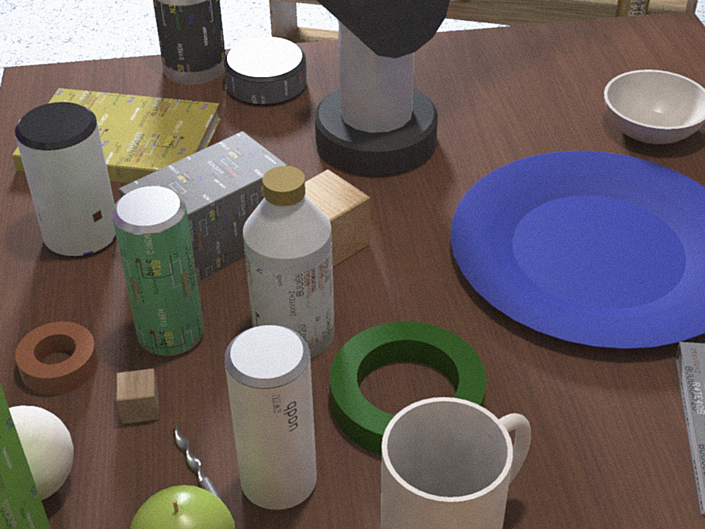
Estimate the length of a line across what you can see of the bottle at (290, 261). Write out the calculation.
Actual span ≈ 6.3 cm
Opposite edges: (246, 264), (332, 260)
Apparent span = √((332 − 246)² + (264 − 260)²) = 86 px
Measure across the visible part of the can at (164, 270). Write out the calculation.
Actual span ≈ 5.2 cm
Opposite edges: (125, 278), (194, 264)
Apparent span = √((194 − 125)² + (278 − 264)²) = 70 px
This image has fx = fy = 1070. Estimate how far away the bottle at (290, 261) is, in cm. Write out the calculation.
Depth = focal length × actual span / apparent span = 1070 × 6.3 / 86 = 78.4 cm
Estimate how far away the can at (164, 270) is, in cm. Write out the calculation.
Depth = focal length × actual span / apparent span = 1070 × 5.2 / 70 = 79.5 cm
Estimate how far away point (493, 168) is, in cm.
101.9
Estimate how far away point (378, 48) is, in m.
0.920
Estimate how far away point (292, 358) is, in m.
0.658
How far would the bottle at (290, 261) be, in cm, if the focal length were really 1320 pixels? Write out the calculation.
Depth = focal length × actual span / apparent span = 1320 × 6.3 / 86 = 96.7 cm
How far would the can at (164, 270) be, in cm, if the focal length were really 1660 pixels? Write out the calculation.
Depth = focal length × actual span / apparent span = 1660 × 5.2 / 70 = 123.3 cm
